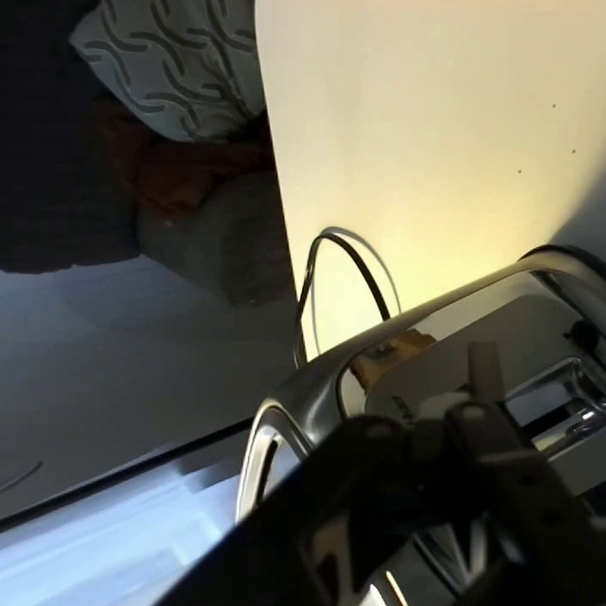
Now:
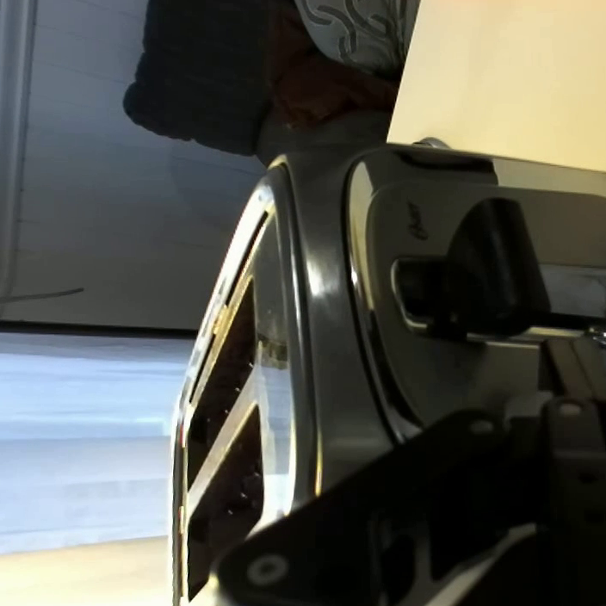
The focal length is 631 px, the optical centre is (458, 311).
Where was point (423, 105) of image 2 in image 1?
[311, 196]
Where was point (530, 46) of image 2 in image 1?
[394, 133]
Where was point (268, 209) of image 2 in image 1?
[276, 440]
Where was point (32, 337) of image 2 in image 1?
[12, 530]
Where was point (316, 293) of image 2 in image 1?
hidden
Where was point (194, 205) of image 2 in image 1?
[102, 324]
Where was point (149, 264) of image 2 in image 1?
[82, 399]
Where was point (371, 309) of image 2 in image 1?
hidden
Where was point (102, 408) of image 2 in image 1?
[110, 562]
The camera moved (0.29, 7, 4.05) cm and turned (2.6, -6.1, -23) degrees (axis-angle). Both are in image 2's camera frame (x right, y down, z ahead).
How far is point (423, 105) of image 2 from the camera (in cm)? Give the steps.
In image 1: (311, 196)
Lens distortion: small
With the camera's turn undone = (311, 196) rotated by (-2.6, 6.1, 23) degrees = (429, 192)
Disparity in y = 192 - 105 = 87 px
Pixels from centre = 192 - 311 = -119 px
Depth = (focal length · move down - pixels from centre · move ahead) / disparity = (631 · 7 - (-119) · 4.05) / 87 = (4417 - (-481.95)) / 87 = 4898.95 / 87 = 56.3 cm
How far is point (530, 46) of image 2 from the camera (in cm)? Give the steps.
In image 1: (394, 133)
Lens distortion: small
With the camera's turn undone = (394, 133) rotated by (-2.6, 6.1, 23) degrees = (528, 165)
Disparity in y = 165 - 46 = 119 px
Pixels from centre = 165 - 311 = -146 px
Depth = (focal length · move down - pixels from centre · move ahead) / disparity = (631 · 7 - (-146) · 4.05) / 119 = (4417 - (-591.3)) / 119 = 5008.3 / 119 = 42.1 cm
